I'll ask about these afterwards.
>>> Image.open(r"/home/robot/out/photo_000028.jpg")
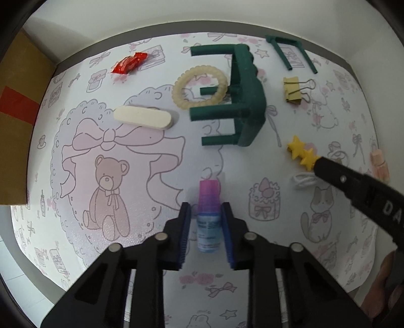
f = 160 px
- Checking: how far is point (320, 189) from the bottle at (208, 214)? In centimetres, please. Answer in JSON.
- {"answer_cm": 11.5}
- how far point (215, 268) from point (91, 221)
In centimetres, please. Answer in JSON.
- {"answer_cm": 13.4}
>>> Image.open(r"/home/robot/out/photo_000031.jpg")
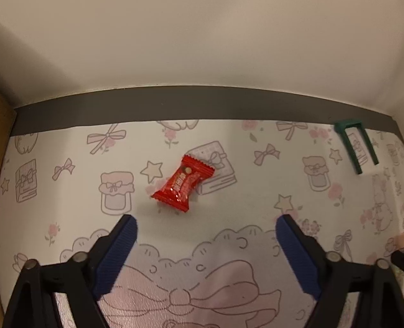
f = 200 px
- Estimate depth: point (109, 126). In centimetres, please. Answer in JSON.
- {"answer_cm": 17.5}
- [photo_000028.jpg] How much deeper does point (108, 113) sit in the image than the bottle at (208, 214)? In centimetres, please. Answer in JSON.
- {"answer_cm": 3.1}
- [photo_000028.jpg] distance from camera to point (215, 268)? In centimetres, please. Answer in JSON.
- {"answer_cm": 11.6}
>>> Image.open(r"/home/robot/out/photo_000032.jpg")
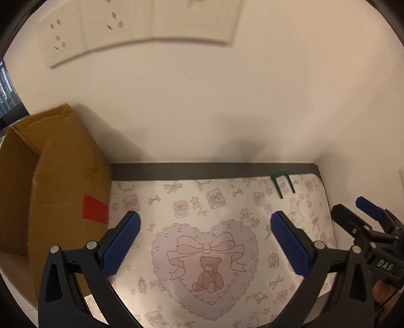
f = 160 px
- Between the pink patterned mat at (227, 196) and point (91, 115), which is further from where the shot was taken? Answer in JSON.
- {"answer": "pink patterned mat at (227, 196)"}
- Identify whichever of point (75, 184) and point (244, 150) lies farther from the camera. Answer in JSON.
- {"answer": "point (244, 150)"}
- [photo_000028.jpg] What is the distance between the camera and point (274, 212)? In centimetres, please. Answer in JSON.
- {"answer_cm": 12.1}
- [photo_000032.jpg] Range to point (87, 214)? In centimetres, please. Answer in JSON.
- {"answer_cm": 20.1}
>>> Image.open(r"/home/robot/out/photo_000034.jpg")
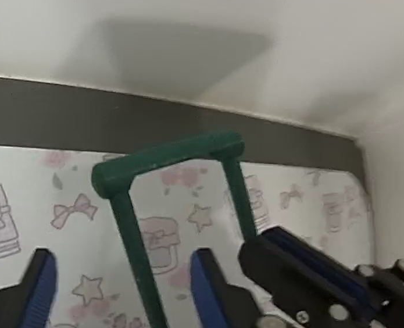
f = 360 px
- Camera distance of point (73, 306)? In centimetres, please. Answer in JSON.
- {"answer_cm": 18.3}
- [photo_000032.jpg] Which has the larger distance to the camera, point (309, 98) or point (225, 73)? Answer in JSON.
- {"answer": "point (309, 98)"}
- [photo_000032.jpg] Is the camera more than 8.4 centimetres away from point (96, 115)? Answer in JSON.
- {"answer": true}
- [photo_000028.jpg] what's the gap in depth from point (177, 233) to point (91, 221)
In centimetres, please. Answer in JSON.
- {"answer_cm": 4.5}
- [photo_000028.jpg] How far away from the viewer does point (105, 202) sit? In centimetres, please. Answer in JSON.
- {"answer_cm": 12.8}
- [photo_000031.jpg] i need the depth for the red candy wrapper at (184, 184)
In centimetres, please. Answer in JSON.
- {"answer_cm": 14.2}
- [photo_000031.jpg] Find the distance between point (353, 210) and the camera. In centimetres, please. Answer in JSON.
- {"answer_cm": 15.9}
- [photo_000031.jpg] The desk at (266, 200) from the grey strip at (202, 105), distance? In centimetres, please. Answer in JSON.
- {"answer_cm": 10.9}
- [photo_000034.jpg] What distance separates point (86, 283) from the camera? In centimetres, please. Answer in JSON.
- {"answer_cm": 19.0}
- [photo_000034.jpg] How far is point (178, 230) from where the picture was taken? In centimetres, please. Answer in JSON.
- {"answer_cm": 22.9}
